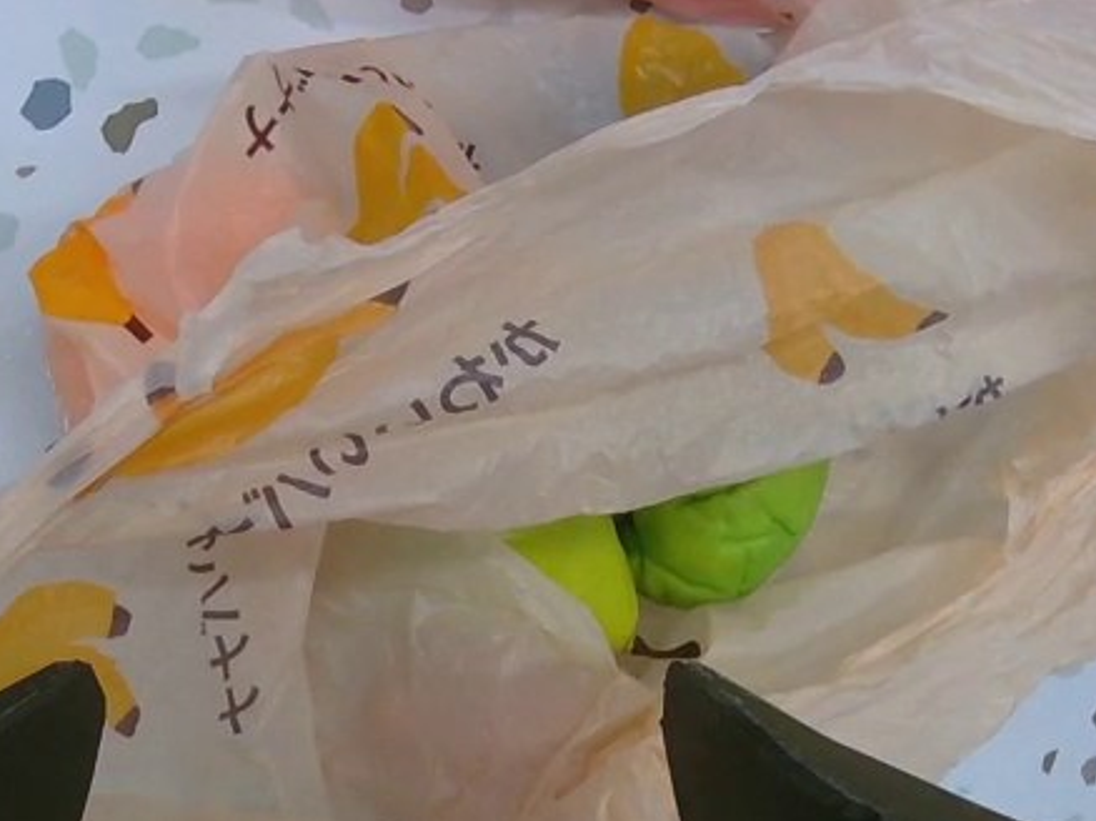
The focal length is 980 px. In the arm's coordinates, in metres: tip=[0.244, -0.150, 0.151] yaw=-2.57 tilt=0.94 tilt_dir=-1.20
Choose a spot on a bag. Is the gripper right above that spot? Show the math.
Bag: at (912, 259)
Going straight down, the gripper lands at: (308, 656)
Gap right in the image ≈ 0.105 m
Gap up in the image ≈ 0.078 m
Image right, in the arm's axes = (cos(yaw), sin(yaw)) = (cos(-2.57), sin(-2.57)) = (-0.841, -0.541)
Image up, in the arm's axes = (-sin(yaw), cos(yaw)) = (0.541, -0.841)
Move = gap right × image right + gap up × image up = 0.105 × (-0.841, -0.541) + 0.078 × (0.541, -0.841) = (-0.046, -0.122) m
Target = tip + move = (0.244, -0.150) + (-0.046, -0.122) = (0.198, -0.272) m
Length of the move = √((-0.046)² + (-0.122)²) = 0.130 m
Lined up (within 0.02 m)? 0.130 ≥ 0.02, so no
